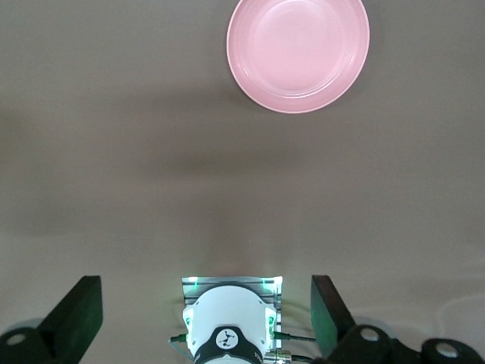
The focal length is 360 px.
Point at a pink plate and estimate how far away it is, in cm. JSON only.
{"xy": [298, 26], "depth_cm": 50.2}
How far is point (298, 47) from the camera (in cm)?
51.2
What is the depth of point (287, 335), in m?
0.703
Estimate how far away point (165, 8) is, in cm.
49.8
